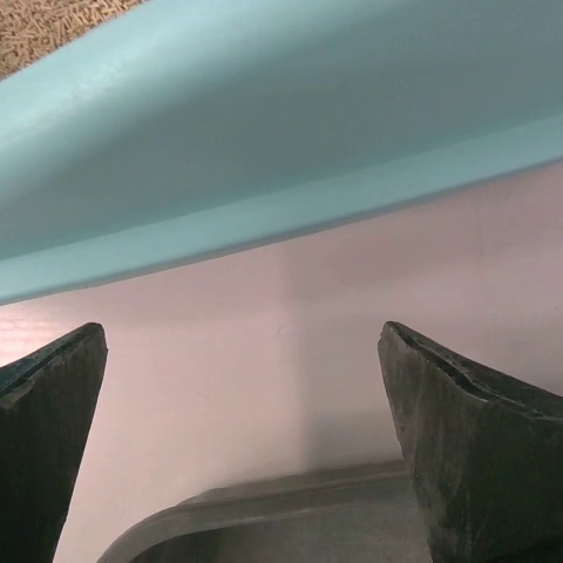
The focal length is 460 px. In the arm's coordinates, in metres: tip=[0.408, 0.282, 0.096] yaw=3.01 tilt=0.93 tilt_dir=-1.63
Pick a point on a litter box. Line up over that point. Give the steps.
Litter box: pixel (197, 129)
Where the gripper would land: (254, 320)
Error right in the image ≈ -0.005 m
Error up in the image ≈ 0.048 m
Image right, in the arm's axes = (cos(yaw), sin(yaw)) = (cos(3.01), sin(3.01)) = (-0.991, 0.131)
Image up, in the arm's axes = (-sin(yaw), cos(yaw)) = (-0.131, -0.991)
Move = error right * image right + error up * image up = -0.005 * (-0.991, 0.131) + 0.048 * (-0.131, -0.991) = (-0.001, -0.048) m
New position = tip + move = (0.408, 0.282) + (-0.001, -0.048) = (0.407, 0.234) m
Distance to move = sqrt((-0.001)^2 + (-0.048)^2) = 0.048 m
Lined up already (within 0.02 m)? 0.048 >= 0.02, so no
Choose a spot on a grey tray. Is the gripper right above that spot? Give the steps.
Grey tray: pixel (212, 524)
Where the gripper would land: (254, 320)
Error right in the image ≈ -0.012 m
Error up in the image ≈ -0.073 m
Image right, in the arm's axes = (cos(yaw), sin(yaw)) = (cos(3.01), sin(3.01)) = (-0.991, 0.131)
Image up, in the arm's axes = (-sin(yaw), cos(yaw)) = (-0.131, -0.991)
Move = error right * image right + error up * image up = -0.012 * (-0.991, 0.131) + (-0.073) * (-0.131, -0.991) = (0.021, 0.071) m
New position = tip + move = (0.408, 0.282) + (0.021, 0.071) = (0.429, 0.353) m
Distance to move = sqrt(0.021^2 + 0.071^2) = 0.074 m
Lined up (within 0.02 m)? 0.074 >= 0.02, so no
